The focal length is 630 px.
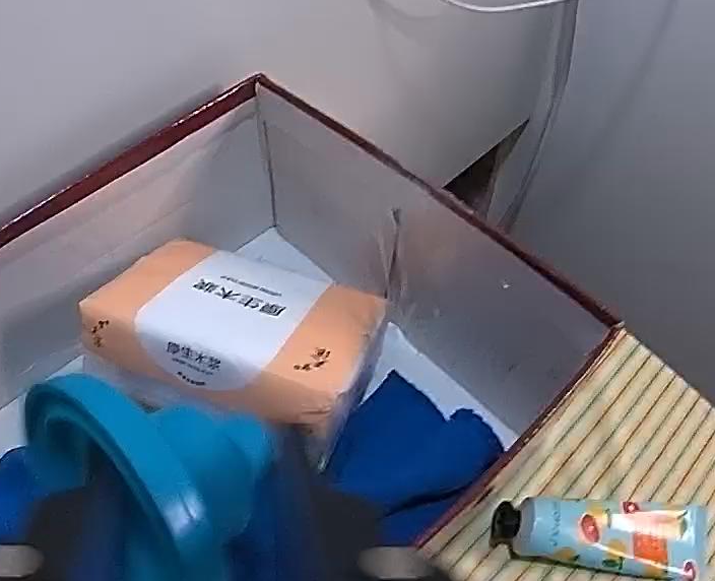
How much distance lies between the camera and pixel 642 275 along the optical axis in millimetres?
610

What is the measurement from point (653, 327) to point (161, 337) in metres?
0.576

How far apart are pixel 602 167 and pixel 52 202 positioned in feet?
1.691

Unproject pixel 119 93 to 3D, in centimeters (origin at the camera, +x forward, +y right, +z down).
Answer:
(23.3, -9.4, -8.1)

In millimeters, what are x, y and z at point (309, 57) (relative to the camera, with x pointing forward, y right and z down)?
(307, -21, -119)

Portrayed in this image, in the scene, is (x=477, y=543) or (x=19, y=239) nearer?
(x=19, y=239)

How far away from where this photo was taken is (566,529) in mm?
234

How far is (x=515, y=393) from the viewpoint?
260 mm

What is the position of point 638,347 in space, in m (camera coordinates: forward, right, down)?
(0.310, 0.152, 0.030)

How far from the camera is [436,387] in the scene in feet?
0.953

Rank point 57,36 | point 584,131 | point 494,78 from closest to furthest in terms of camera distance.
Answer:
point 57,36 → point 494,78 → point 584,131

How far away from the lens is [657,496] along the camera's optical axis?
262mm

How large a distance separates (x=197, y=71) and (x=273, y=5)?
1.95 inches

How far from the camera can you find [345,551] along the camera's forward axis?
0.287 ft

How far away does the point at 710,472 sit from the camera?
0.268 m

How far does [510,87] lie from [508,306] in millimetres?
347

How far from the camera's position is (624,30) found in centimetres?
47.3

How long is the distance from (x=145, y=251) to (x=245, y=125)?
0.075 m

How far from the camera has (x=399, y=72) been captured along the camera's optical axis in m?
0.379

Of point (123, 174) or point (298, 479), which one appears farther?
point (123, 174)

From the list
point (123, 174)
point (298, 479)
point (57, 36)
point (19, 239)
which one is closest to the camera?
point (298, 479)

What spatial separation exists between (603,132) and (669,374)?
32.3 centimetres
